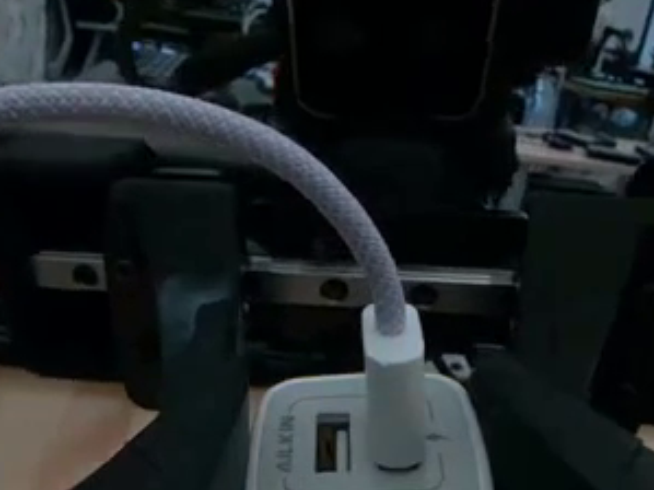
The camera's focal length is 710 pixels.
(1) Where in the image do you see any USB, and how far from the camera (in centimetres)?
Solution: column 27, row 103, 7.2 cm
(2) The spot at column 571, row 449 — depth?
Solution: That's 7.3 cm.
